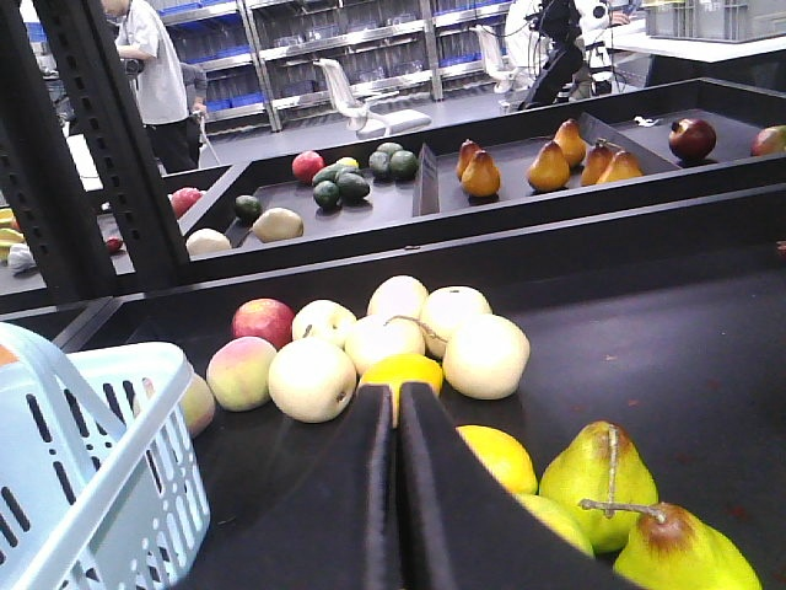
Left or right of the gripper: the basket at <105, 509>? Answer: left
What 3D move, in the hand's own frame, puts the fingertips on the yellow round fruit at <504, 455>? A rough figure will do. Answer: right by 8 centimeters; down by 21 centimeters; forward by 26 centimeters
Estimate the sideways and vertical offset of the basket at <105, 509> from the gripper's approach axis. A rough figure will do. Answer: left by 15 centimeters; down by 16 centimeters
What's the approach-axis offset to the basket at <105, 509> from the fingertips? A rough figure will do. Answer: ~16 centimeters
